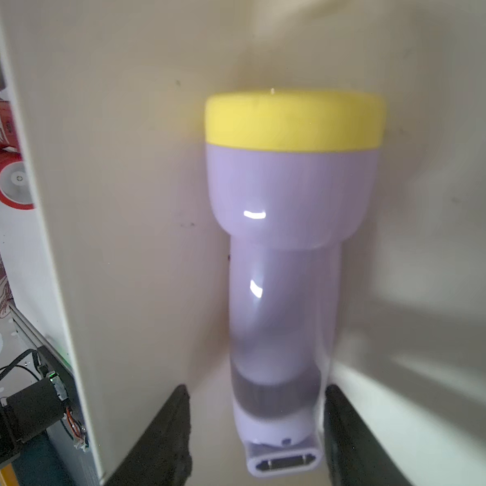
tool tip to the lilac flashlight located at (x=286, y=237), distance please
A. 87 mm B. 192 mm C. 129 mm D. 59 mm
D
